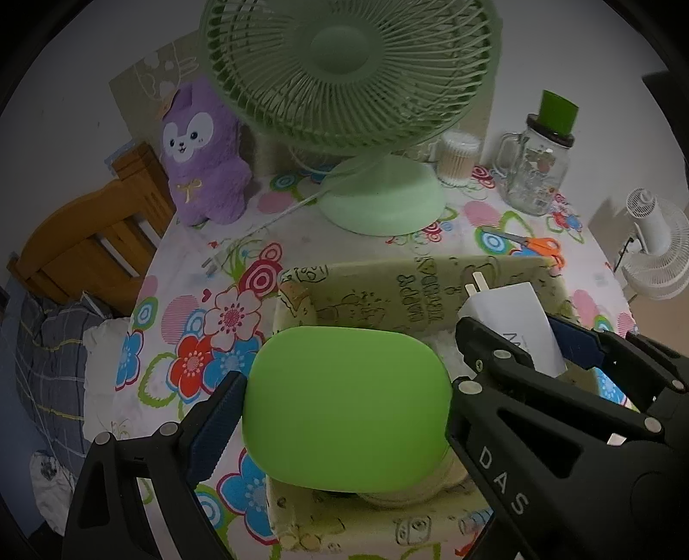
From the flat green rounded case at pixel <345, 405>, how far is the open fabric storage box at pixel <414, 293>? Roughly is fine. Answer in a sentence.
The flat green rounded case at pixel <345, 405> and the open fabric storage box at pixel <414, 293> are 10 cm apart.
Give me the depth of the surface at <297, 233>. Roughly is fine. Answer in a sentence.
The camera is separated from the surface at <297, 233> by 32 cm.
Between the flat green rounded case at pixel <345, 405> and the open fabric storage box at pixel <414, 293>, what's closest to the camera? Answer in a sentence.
Between the flat green rounded case at pixel <345, 405> and the open fabric storage box at pixel <414, 293>, the one closer to the camera is the flat green rounded case.
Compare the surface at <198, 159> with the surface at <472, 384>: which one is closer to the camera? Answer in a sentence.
Comparing the surface at <198, 159> and the surface at <472, 384>, the smaller distance from the camera belongs to the surface at <472, 384>.
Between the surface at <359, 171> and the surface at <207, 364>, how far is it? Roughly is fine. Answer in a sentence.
The distance from the surface at <207, 364> to the surface at <359, 171> is 28 cm.
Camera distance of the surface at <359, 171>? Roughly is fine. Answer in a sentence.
The camera is separated from the surface at <359, 171> by 30 cm.
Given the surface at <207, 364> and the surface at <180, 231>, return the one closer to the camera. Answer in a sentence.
Out of the surface at <207, 364> and the surface at <180, 231>, closest to the camera is the surface at <207, 364>.
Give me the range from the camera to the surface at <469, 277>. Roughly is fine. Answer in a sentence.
Along the camera's viewing axis, the surface at <469, 277> is 16 cm out.
